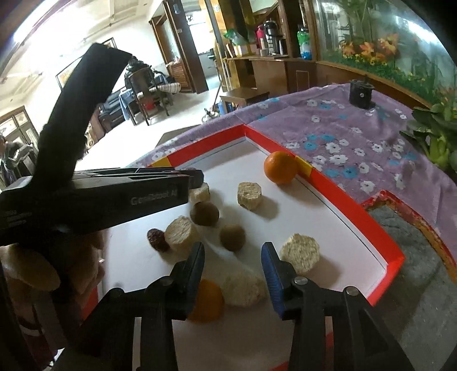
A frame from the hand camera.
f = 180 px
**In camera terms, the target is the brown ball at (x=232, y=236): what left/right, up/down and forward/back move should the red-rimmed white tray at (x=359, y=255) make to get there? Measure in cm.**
left 10.9, up 1.9, forward 1.8

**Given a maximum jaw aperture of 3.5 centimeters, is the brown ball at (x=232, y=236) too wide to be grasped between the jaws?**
No

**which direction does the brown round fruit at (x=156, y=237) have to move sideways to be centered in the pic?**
right

